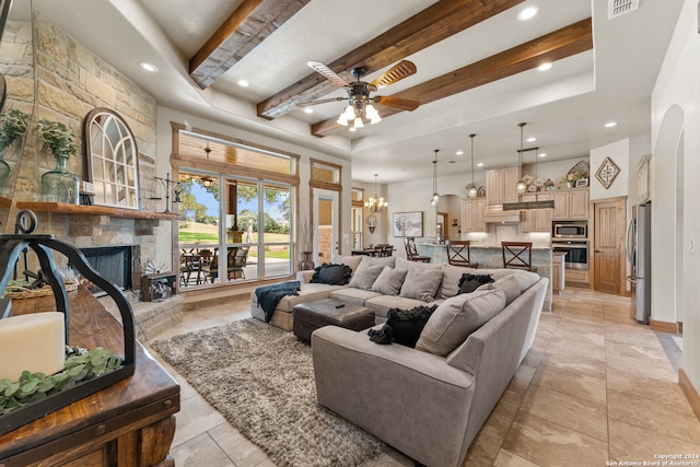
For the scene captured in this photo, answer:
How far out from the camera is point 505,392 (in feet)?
7.81

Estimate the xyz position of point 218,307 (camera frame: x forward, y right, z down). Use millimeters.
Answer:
(4859, -2186, 1234)

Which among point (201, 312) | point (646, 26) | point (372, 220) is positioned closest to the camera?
point (646, 26)

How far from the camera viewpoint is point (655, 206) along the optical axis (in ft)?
12.3

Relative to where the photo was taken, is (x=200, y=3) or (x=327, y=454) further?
(x=200, y=3)

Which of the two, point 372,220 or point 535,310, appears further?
point 372,220

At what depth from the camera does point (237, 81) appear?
4.23 meters

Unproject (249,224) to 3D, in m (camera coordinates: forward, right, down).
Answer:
(5.66, -1.93, -0.17)

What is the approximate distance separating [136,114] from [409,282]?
4.14 meters

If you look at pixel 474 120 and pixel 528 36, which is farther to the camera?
pixel 474 120

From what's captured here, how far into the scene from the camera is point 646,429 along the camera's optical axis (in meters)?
1.93

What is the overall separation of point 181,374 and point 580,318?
16.9 ft

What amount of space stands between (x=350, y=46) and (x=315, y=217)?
148 inches

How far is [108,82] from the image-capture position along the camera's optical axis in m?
3.31

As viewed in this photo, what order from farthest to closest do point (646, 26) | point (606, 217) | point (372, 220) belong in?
point (372, 220) → point (606, 217) → point (646, 26)

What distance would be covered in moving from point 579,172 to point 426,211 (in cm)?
432

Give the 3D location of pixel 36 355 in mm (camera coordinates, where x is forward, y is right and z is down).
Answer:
(709, -759, 297)

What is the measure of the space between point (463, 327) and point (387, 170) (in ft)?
24.5

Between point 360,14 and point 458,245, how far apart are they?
14.4ft

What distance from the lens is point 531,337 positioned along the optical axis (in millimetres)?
2967

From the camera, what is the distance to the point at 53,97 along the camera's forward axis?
2.67 meters

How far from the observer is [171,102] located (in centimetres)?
425

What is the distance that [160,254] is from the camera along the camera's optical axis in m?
4.32
